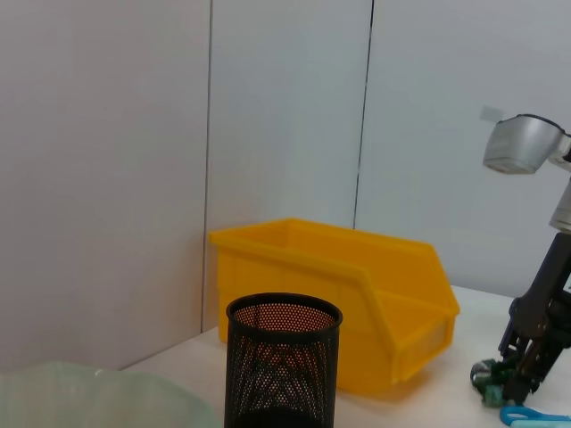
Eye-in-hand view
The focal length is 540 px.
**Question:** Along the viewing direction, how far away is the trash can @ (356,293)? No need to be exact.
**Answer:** Approx. 45 cm.

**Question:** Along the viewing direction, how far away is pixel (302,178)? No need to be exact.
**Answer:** Approx. 74 cm.

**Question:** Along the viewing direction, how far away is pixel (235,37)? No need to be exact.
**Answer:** Approx. 57 cm.

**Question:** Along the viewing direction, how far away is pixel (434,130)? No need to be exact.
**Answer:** Approx. 83 cm.

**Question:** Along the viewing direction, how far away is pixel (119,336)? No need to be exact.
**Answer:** Approx. 50 cm.

